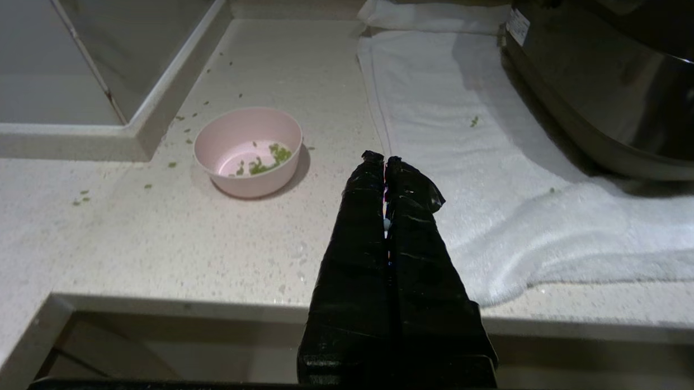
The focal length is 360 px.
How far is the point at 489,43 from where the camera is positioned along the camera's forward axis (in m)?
0.606

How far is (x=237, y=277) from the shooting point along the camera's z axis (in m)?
0.343

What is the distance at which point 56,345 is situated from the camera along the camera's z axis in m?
0.345

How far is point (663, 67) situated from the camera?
29.9cm

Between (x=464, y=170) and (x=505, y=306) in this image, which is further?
(x=464, y=170)

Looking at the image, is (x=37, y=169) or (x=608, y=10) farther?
(x=37, y=169)

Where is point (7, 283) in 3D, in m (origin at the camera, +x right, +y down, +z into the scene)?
(-0.316, 0.082, 0.338)

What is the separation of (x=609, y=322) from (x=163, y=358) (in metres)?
0.547

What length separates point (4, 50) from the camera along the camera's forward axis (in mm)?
361

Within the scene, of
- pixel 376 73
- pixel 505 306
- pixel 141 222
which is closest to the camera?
pixel 505 306

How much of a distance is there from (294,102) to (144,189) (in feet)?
0.759

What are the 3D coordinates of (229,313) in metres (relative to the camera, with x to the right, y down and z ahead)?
(-0.111, 0.113, 0.343)

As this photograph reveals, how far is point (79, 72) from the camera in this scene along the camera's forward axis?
378mm

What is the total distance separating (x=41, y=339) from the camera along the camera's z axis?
0.325 m

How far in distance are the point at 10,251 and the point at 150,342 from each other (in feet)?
0.615

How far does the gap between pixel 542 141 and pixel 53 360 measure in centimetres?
57.8

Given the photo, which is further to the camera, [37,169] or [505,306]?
[37,169]

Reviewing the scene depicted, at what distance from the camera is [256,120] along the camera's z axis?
0.450 meters

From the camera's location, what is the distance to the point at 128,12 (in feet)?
1.400

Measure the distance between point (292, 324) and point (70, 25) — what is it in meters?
0.355

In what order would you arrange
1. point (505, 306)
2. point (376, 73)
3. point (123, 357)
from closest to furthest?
point (505, 306), point (123, 357), point (376, 73)

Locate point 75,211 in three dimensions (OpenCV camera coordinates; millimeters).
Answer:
(-295, 18, 396)

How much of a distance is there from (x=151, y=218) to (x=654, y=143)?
1.627 ft
